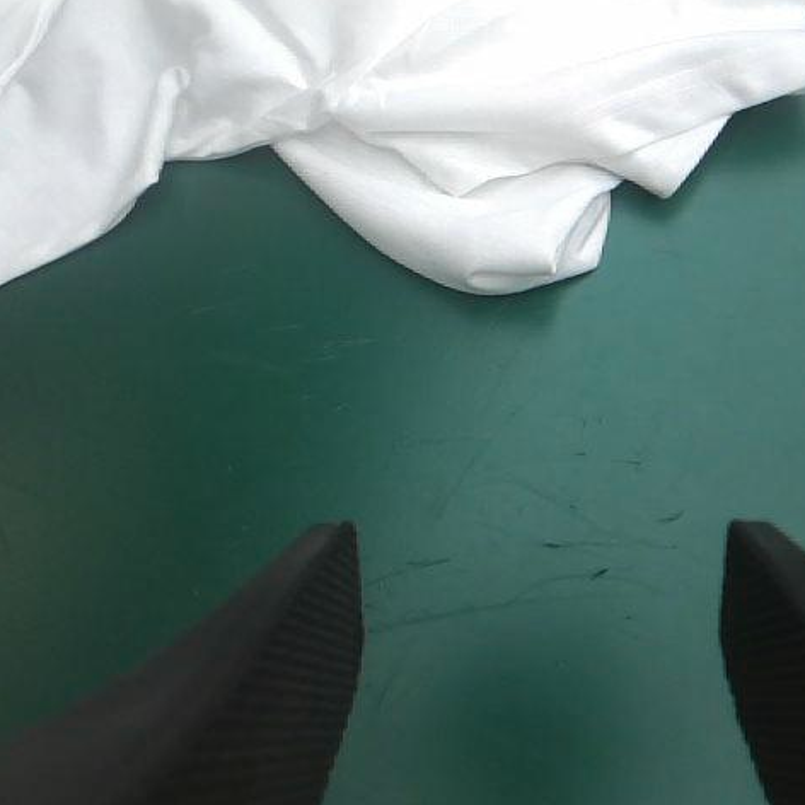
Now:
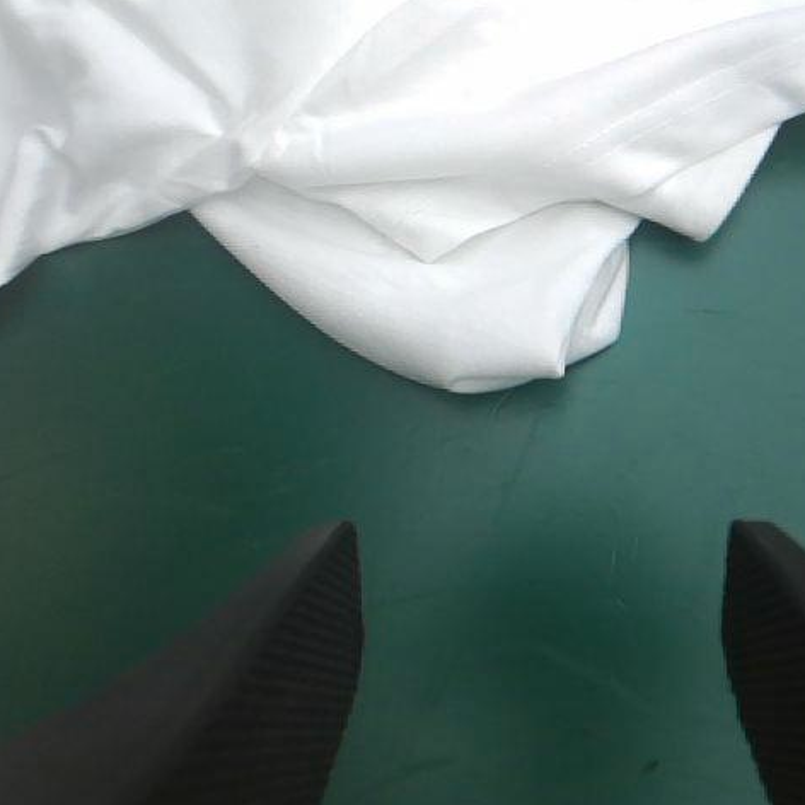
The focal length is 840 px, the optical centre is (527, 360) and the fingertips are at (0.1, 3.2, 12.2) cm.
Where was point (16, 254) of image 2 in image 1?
[159, 161]
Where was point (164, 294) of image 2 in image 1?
[247, 205]
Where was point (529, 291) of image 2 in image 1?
[532, 215]
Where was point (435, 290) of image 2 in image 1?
[460, 212]
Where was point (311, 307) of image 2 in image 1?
[361, 222]
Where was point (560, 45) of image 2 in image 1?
[569, 44]
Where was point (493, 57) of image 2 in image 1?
[519, 47]
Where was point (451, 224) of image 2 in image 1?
[476, 168]
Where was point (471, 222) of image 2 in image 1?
[492, 169]
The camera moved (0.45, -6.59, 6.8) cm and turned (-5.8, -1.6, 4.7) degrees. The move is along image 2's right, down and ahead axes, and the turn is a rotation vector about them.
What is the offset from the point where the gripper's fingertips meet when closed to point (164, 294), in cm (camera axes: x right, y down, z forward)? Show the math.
In image 1: (247, 205)
Lens distortion: small
With the camera's turn undone = (247, 205) rotated by (5.8, 1.6, -4.7) degrees = (251, 140)
Disparity in y = 140 - 294 = -154 px
Pixels from centre = 140 - 360 = -220 px
Depth = (focal length · move down - pixels from centre · move ahead) / disparity = (840 · (-6.59) - (-220) · 6.8) / (-154) = (-5535.6 - (-1496)) / (-154) = -4039.6 / (-154) = 26.2 cm
Right of the camera = (x - centre x) · depth / focal length = (164 - 527) · 26.2 / 840 = -11.3 cm
Down from the camera = (y - centre y) · depth / focal length = (294 - 360) · 26.2 / 840 = -2.1 cm
Offset = (right, down, depth) - fingertips = (-11.3, -2.1, 26.2) - (0.1, 3.2, 12.2) = (-11.4, -5.3, 14.0) cm
Between the fingers? no
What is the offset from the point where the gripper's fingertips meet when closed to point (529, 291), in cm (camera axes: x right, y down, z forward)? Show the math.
In image 1: (532, 215)
Lens distortion: small
With the camera's turn undone = (532, 215) rotated by (5.8, 1.6, -4.7) degrees = (540, 125)
Disparity in y = 125 - 291 = -166 px
Pixels from centre = 125 - 360 = -235 px
Depth = (focal length · move down - pixels from centre · move ahead) / disparity = (840 · (-6.59) - (-235) · 6.8) / (-166) = (-5535.6 - (-1598)) / (-166) = -3937.6 / (-166) = 23.7 cm
Right of the camera = (x - centre x) · depth / focal length = (529 - 527) · 23.7 / 840 = 0.1 cm
Down from the camera = (y - centre y) · depth / focal length = (291 - 360) · 23.7 / 840 = -1.9 cm
Offset = (right, down, depth) - fingertips = (0.1, -1.9, 23.7) - (0.1, 3.2, 12.2) = (0.0, -5.1, 11.5) cm
Between the fingers? no
